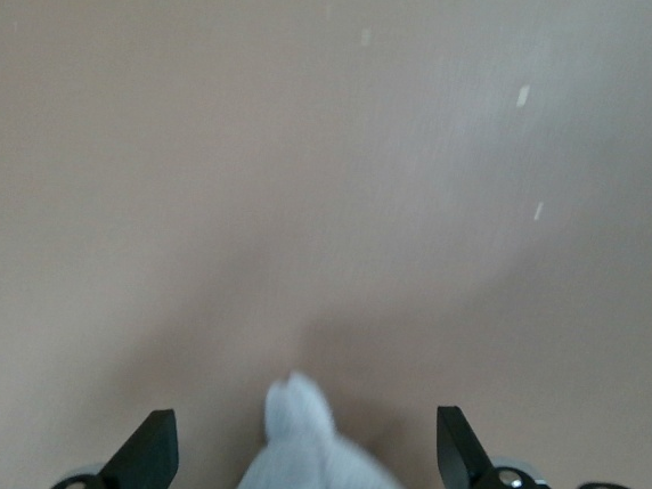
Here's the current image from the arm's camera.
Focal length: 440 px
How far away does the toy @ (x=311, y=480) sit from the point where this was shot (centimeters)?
Maybe 17.0 centimeters.

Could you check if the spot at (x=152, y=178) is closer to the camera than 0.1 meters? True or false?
false

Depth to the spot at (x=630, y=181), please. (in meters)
I'd estimate 0.209 meters.

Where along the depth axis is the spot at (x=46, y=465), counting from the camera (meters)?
0.233 meters.

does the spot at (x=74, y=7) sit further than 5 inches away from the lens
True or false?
true

